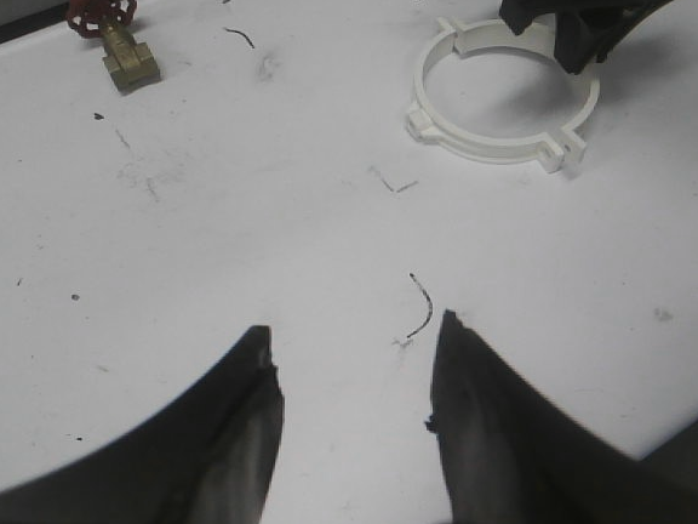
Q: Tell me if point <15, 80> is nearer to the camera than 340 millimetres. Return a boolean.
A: false
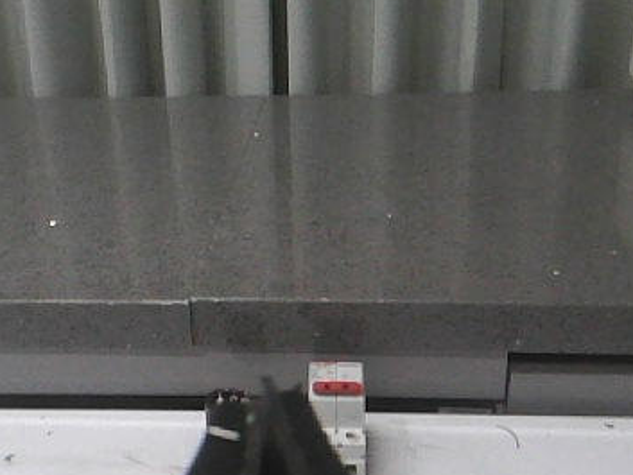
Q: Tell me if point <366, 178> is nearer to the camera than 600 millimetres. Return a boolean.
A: false
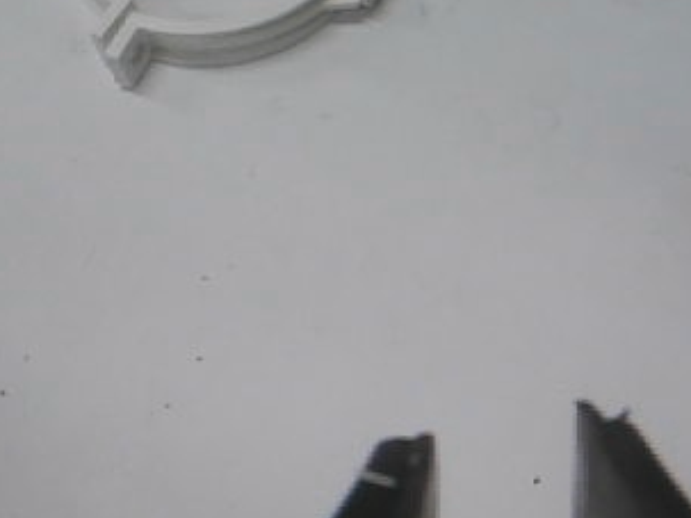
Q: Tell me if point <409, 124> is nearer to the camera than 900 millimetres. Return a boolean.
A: true
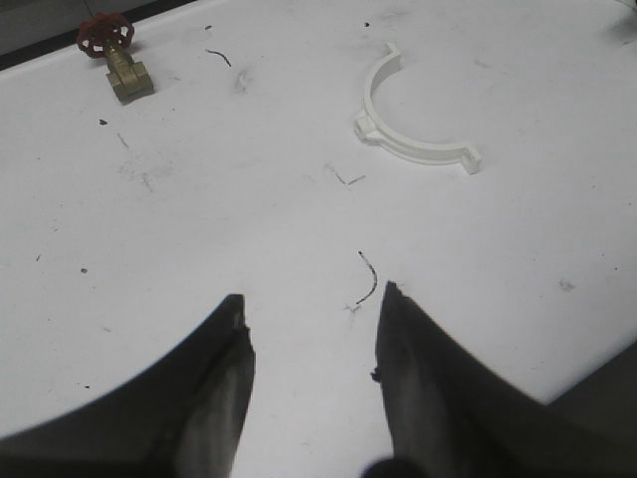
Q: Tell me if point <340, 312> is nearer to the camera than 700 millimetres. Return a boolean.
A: true
